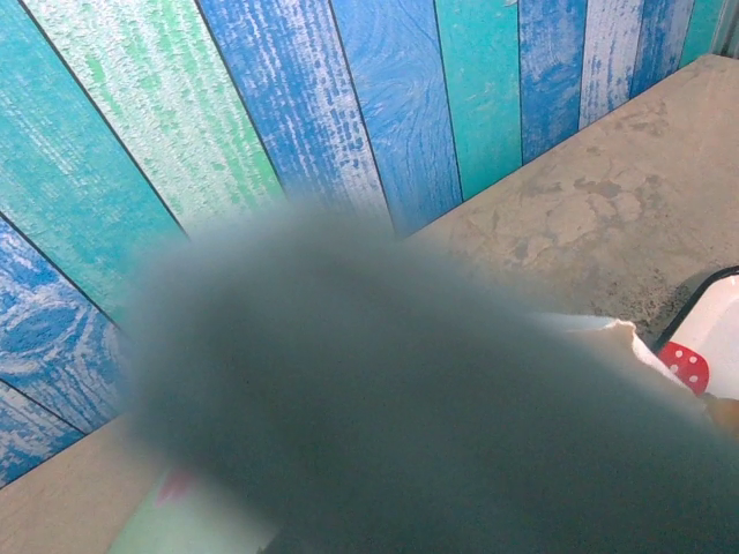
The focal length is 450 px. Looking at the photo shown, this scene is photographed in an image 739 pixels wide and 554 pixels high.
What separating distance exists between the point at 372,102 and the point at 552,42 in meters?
0.225

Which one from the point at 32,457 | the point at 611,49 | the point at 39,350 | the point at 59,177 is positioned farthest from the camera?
the point at 611,49

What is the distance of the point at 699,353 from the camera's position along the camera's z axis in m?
0.334

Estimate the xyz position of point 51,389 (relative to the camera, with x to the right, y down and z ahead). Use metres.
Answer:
(-0.289, 0.101, 0.402)

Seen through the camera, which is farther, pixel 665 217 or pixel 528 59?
pixel 528 59

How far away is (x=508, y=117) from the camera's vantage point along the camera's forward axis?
0.506m

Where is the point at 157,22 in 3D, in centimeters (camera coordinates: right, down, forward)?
(-14.5, -17.3, 30.2)

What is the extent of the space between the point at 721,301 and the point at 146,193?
0.461 meters

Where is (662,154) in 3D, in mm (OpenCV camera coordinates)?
(322, -137, 494)

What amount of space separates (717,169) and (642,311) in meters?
0.208

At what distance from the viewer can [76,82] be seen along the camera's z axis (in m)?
0.297

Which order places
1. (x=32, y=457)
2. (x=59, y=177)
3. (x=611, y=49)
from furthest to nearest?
1. (x=611, y=49)
2. (x=32, y=457)
3. (x=59, y=177)

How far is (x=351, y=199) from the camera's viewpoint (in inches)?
18.08

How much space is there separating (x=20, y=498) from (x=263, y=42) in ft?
1.449

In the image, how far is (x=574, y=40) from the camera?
49.5cm

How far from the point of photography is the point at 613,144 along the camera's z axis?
1.713 ft

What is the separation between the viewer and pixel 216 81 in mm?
339

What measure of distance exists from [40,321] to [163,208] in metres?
0.137

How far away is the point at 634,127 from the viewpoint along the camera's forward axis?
535 millimetres

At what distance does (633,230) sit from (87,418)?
0.562 metres

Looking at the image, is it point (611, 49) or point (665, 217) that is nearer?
point (665, 217)

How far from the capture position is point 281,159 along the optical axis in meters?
0.399

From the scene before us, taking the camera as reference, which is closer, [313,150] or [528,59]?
[313,150]
